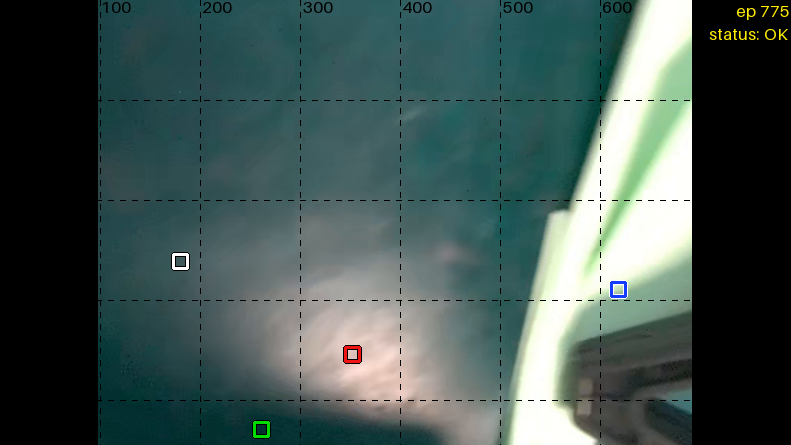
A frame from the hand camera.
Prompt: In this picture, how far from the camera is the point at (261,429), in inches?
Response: 3.3

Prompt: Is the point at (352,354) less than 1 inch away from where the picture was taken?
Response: nope

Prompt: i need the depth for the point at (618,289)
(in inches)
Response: 4.2

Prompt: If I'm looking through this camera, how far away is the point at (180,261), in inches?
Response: 3.0

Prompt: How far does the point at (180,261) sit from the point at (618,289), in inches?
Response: 3.2

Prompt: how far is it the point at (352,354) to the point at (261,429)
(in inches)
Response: 0.6

